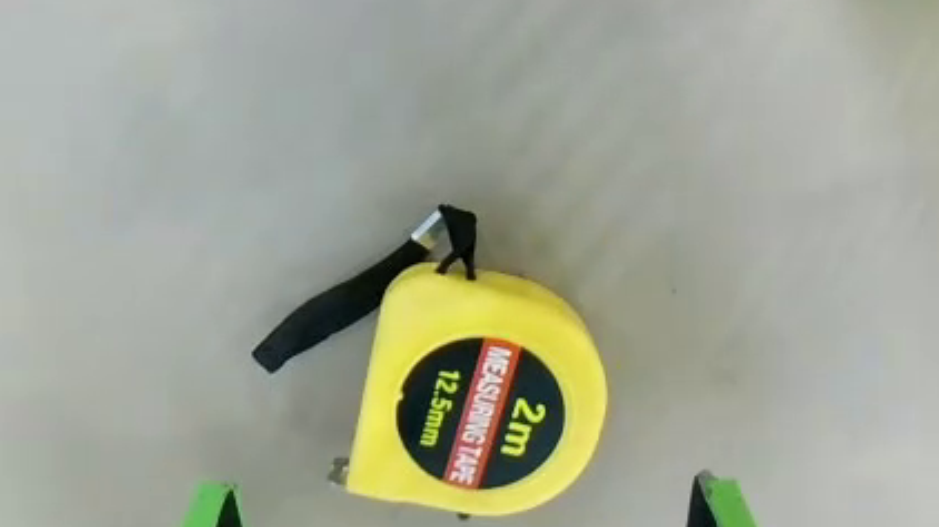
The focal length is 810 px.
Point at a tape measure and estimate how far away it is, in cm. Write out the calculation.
Location: (483, 399)
Endpoints: (367, 270), (534, 506)
Apparent size = sqrt((534 - 367)**2 + (506 - 270)**2) = 289 px
True size ~ 7.0 cm
Distance from the camera = focal length * true size / apparent size = 810 * 7.0 / 289 = 19.6 cm
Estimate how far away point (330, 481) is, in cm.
19.7
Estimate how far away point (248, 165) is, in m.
0.193
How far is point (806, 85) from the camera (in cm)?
18.6
